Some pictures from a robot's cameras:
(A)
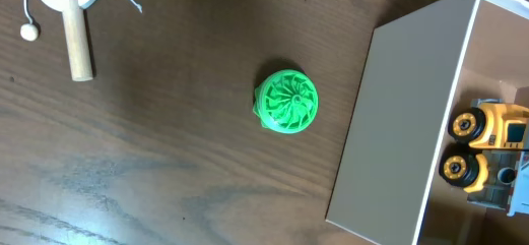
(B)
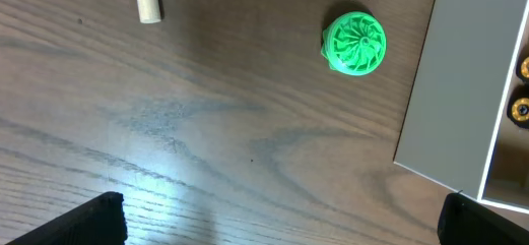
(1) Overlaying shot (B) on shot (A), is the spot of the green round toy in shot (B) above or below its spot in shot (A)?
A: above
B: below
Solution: A
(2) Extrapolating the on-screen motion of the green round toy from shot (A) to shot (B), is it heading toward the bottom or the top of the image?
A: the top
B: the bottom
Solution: A
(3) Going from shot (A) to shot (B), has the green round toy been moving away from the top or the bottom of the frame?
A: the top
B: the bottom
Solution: B
